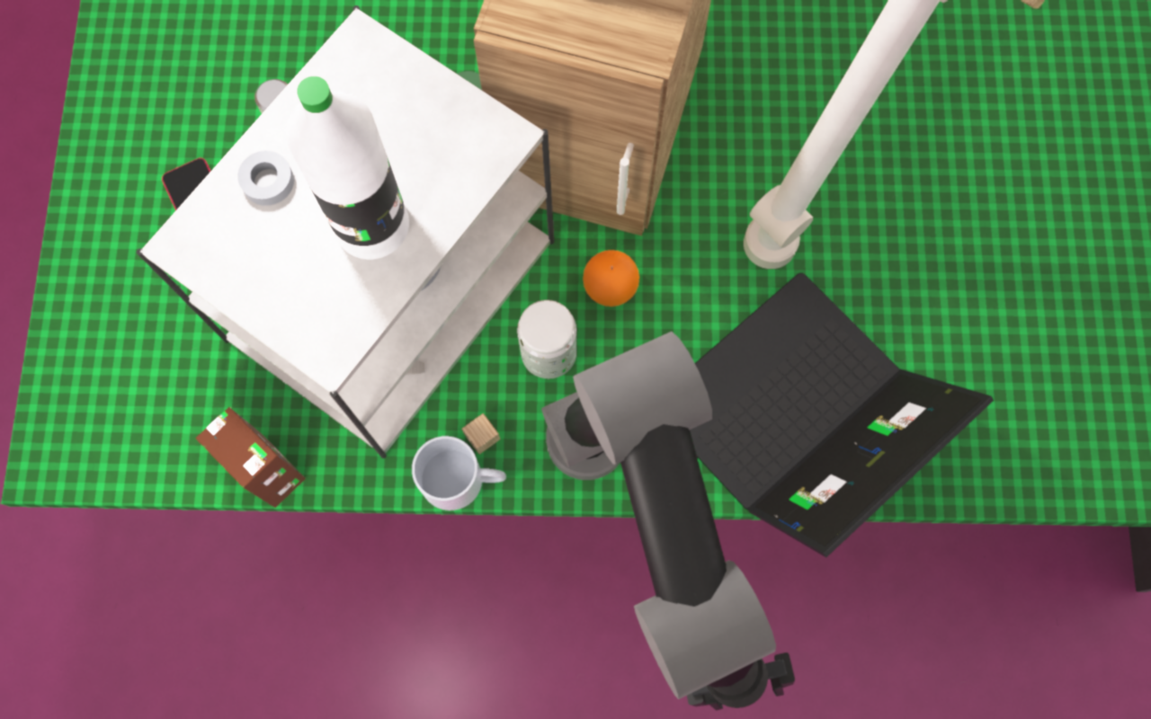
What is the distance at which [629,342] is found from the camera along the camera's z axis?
5.513 feet

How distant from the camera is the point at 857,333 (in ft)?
5.48

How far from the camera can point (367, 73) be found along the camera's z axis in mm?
1416

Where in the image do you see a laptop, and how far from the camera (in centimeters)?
[818, 418], 163.5 centimeters

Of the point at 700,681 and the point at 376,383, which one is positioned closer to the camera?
the point at 700,681

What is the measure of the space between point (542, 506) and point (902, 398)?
518mm

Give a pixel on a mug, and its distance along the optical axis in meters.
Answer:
(450, 473), 1.623 meters

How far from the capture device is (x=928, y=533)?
8.094 feet

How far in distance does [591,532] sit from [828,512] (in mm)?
1039

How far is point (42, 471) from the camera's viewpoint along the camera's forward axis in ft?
5.35

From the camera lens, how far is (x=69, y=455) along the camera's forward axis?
163.7cm

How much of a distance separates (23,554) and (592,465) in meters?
1.50

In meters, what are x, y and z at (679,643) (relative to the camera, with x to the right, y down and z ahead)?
(0.086, 0.237, 0.964)

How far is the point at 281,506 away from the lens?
1.61 m

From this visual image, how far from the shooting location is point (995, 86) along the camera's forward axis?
1.79 meters

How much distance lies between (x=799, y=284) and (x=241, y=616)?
1.42 m

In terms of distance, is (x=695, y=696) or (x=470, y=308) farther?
(x=470, y=308)

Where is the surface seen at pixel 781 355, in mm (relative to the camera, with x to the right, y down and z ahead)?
(295, -6, 1662)

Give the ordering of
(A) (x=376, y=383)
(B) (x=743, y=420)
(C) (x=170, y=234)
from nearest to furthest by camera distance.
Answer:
(C) (x=170, y=234), (A) (x=376, y=383), (B) (x=743, y=420)
